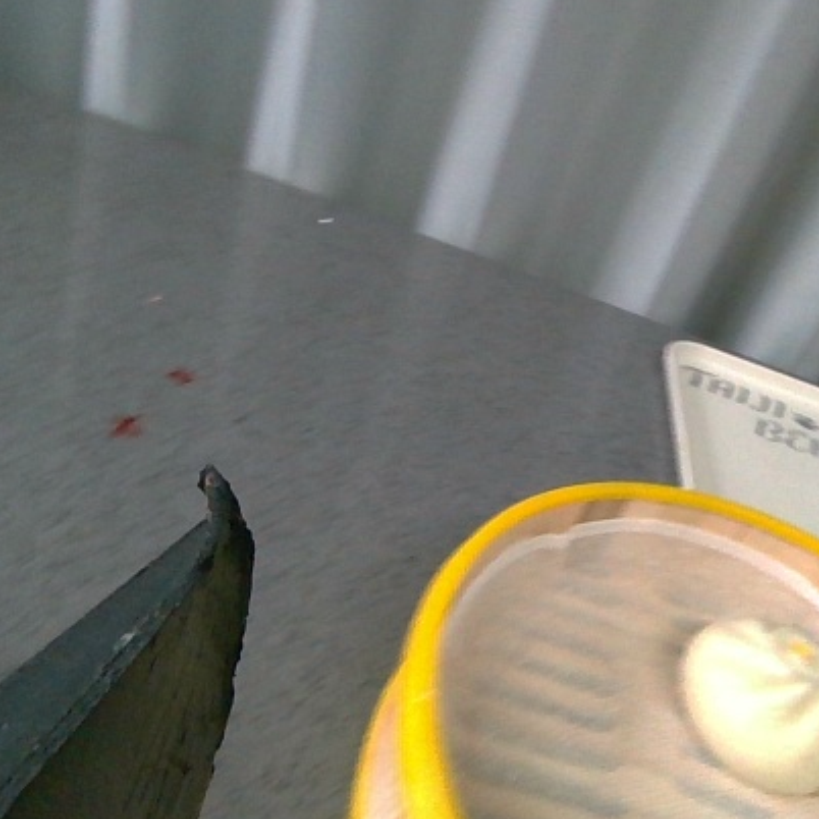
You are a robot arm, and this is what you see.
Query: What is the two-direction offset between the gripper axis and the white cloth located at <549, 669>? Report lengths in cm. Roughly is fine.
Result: right: 1 cm, then down: 16 cm
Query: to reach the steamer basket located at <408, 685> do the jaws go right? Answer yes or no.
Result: no
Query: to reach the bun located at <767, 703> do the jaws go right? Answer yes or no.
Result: yes
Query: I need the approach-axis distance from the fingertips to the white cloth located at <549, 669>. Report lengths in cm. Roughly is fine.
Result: about 10 cm
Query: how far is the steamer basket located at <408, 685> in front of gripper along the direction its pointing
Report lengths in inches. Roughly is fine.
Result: about 2 in
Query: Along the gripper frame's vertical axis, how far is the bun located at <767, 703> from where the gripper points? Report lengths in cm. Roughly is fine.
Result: down: 15 cm
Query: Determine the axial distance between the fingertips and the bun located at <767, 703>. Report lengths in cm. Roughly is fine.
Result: about 9 cm
